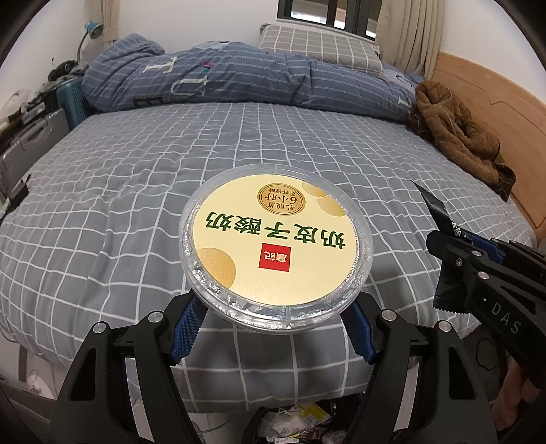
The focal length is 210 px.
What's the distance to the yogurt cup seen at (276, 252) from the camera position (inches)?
3.2 inches
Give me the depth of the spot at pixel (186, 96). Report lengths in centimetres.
67.2 centimetres
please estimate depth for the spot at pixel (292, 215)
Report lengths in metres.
0.094 metres
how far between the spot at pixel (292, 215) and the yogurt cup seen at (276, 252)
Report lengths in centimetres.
2.2 centimetres
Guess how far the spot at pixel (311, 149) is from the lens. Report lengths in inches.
17.0 inches
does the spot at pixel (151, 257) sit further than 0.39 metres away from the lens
No
